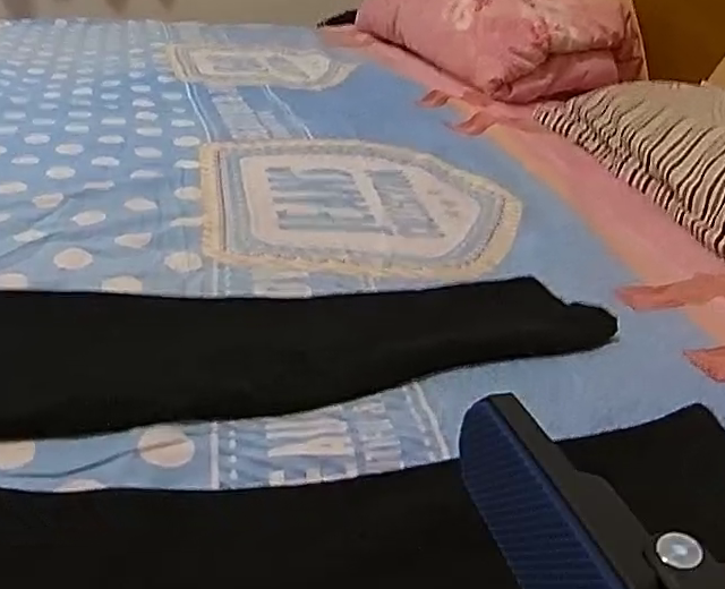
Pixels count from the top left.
does the spot at (259, 474) sit further than 25 in away from the lens
Answer:
No.
does the spot at (523, 489) sit further than 3 in away from the lens
Answer:
Yes.
does the spot at (434, 158) sit further than 25 in away from the lens
Answer:
Yes.
does the spot at (654, 384) sit further than 7 in away from the lens
Answer:
Yes.
does the spot at (496, 472) sit further than 3 in away from the lens
Answer:
Yes.
does the spot at (142, 6) sit further than 30 in away from the lens
Answer:
Yes.
Tell me the distance between the spot at (523, 489) and the spot at (654, 384).
Answer:
15.5 in.
From where this photo was taken, how far away is the spot at (126, 318)?
Answer:
18.5 in.
